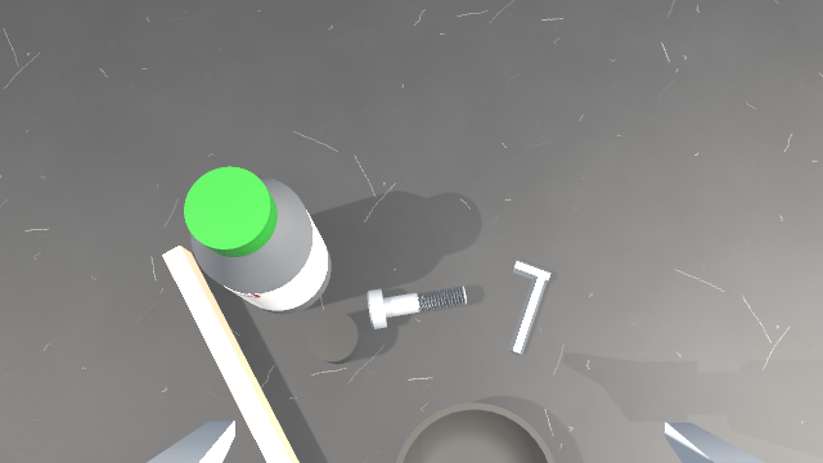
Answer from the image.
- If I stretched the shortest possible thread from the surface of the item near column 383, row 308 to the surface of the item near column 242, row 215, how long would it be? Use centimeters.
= 2.1
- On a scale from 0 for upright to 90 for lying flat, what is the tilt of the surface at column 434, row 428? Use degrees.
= 33
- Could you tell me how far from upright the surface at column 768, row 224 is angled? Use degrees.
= 90
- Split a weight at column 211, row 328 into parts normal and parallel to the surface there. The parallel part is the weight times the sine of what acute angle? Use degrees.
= 0
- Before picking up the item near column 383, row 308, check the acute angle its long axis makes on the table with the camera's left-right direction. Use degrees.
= 9
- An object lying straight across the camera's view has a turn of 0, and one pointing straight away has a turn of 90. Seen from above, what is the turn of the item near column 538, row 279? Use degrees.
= 69
